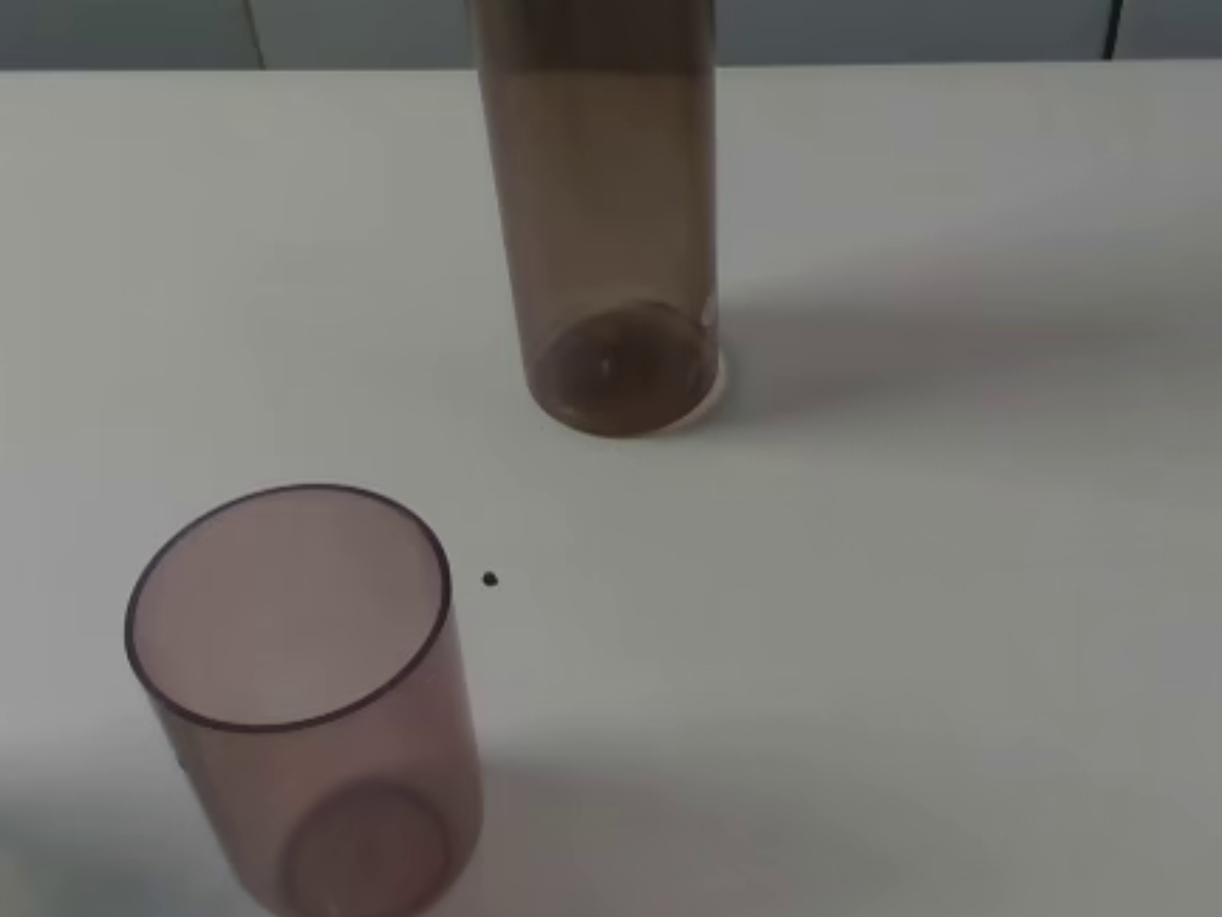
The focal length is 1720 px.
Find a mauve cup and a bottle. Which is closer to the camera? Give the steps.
Mauve cup: pixel (295, 658), depth ~ 40.3 cm
Bottle: pixel (609, 171), depth ~ 46.2 cm
Compare the depths: 40.3 < 46.2
Closer: mauve cup
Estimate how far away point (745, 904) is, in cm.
41.1
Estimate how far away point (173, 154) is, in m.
0.673
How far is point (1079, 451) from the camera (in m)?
0.520
